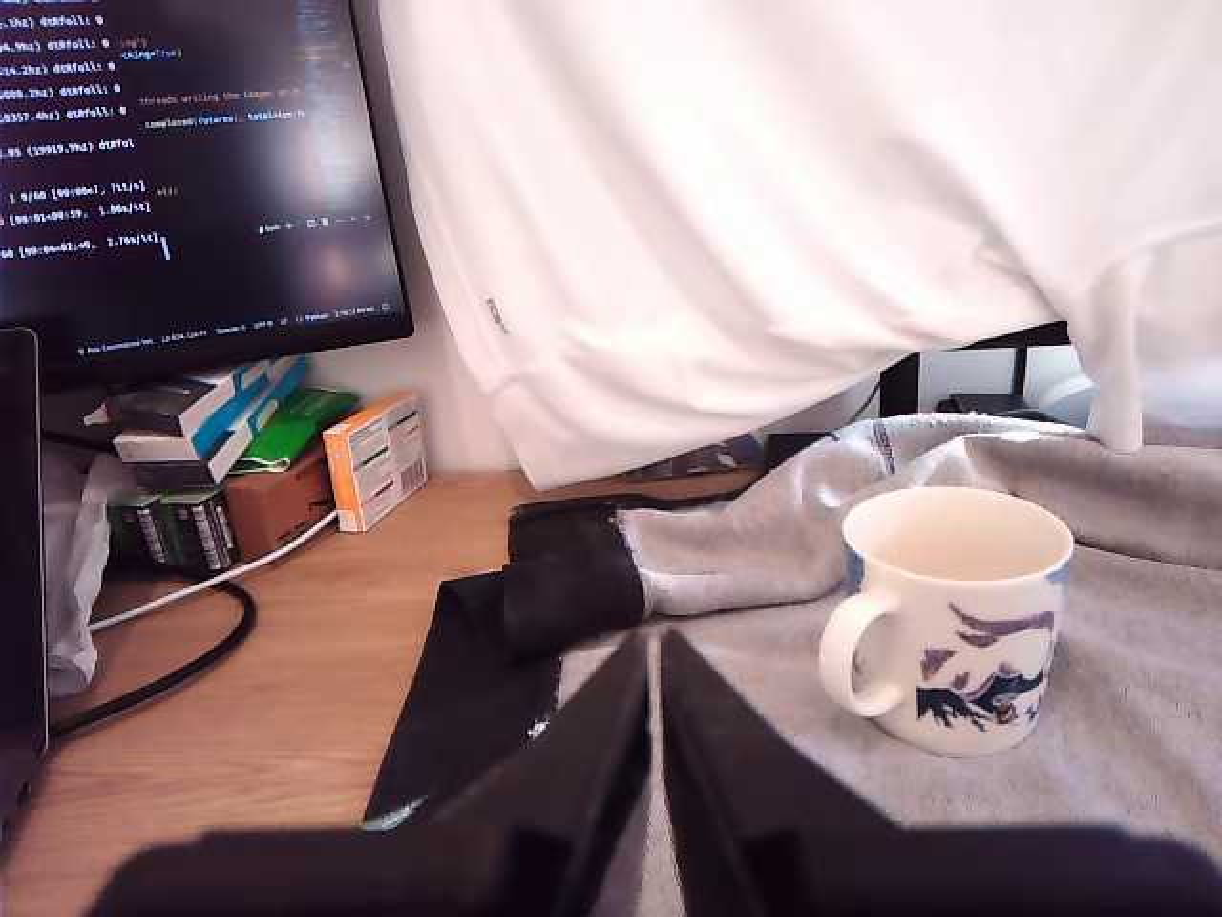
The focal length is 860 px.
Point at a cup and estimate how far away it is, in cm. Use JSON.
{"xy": [957, 619], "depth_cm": 30.2}
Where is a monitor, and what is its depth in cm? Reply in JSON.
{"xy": [184, 170], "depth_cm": 48.8}
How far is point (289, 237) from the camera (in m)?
0.519
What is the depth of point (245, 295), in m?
0.521
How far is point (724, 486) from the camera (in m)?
0.579
